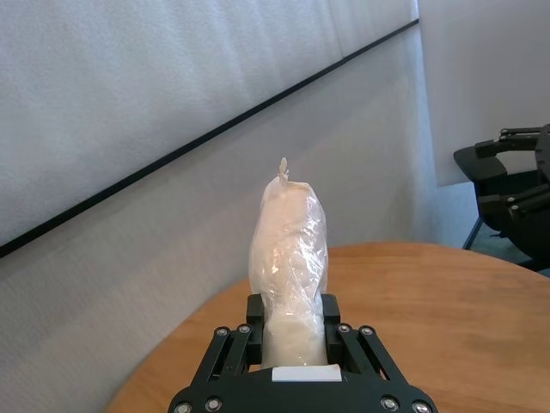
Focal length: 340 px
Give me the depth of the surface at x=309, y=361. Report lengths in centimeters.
~13.8 centimeters.
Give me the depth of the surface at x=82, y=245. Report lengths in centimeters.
~43.9 centimeters.
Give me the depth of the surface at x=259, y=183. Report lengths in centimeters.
~64.2 centimeters.
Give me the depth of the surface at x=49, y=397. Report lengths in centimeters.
~42.5 centimeters.
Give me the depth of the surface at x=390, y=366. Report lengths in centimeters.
~11.8 centimeters.
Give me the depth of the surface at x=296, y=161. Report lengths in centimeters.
~70.9 centimeters.
